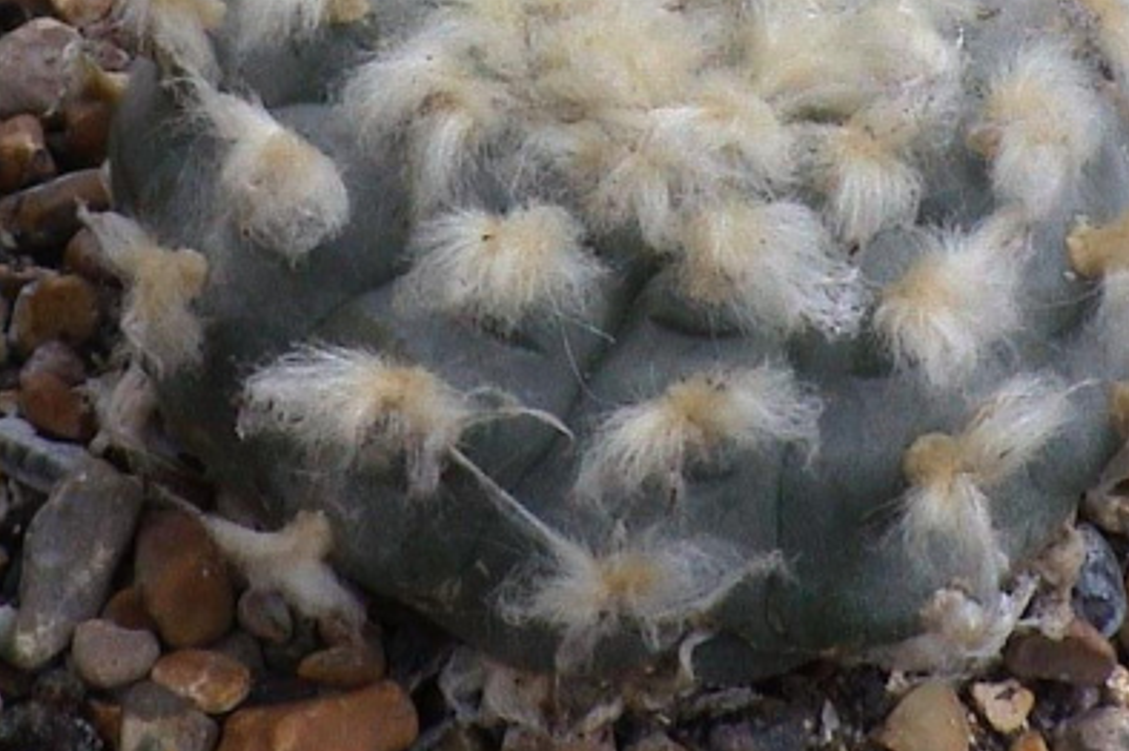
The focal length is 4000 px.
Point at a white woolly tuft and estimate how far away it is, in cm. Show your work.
Position in the image: (628, 589)
Opposite edges: (500, 609), (777, 566)
Span in pixels = √((777 − 500)² + (609 − 566)²) = 280 px
True span ≈ 1.6 cm
Depth = focal length × true span / span in pixels = 4000 × 1.6 / 280 = 22.9 cm
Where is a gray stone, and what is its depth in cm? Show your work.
Position in the image: (73, 560)
Opposite edges: (21, 666), (113, 468)
Span in pixels = √((113 − 21)² + (666 − 468)²) = 218 px
True span ≈ 1.3 cm
Depth = focal length × true span / span in pixels = 4000 × 1.3 / 218 = 23.9 cm
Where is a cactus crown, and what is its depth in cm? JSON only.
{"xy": [657, 176], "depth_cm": 21.8}
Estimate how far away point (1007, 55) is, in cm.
23.3
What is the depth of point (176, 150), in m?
0.234
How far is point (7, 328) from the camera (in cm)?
26.1
